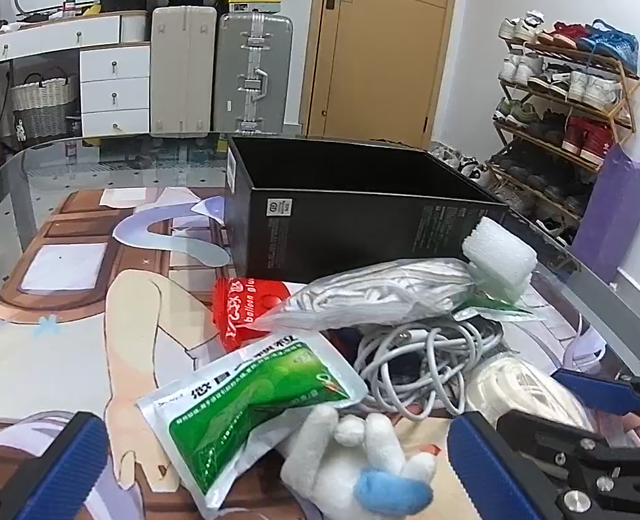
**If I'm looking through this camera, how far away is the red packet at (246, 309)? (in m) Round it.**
approximately 0.19 meters

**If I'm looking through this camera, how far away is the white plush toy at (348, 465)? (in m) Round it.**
approximately 0.13 meters

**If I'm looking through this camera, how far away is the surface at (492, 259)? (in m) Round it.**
approximately 0.20 meters

